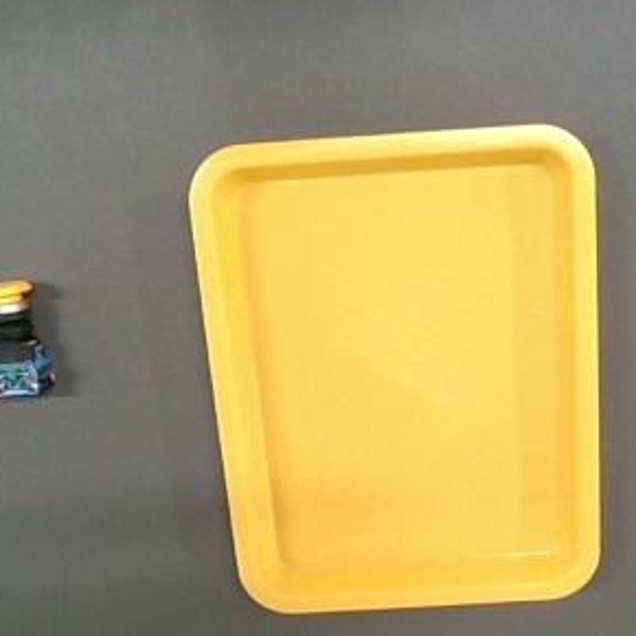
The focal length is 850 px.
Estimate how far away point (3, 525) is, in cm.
65.2
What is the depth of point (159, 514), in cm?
64.6
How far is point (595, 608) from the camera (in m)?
0.659
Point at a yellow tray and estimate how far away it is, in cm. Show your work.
Location: (398, 281)
Endpoints: (389, 133), (415, 606)
Apparent span = √((415 - 389)² + (606 - 133)²) = 474 px
Physical span ≈ 33.6 cm
Depth = focal length · physical span / apparent span = 850 · 33.6 / 474 = 60.3 cm
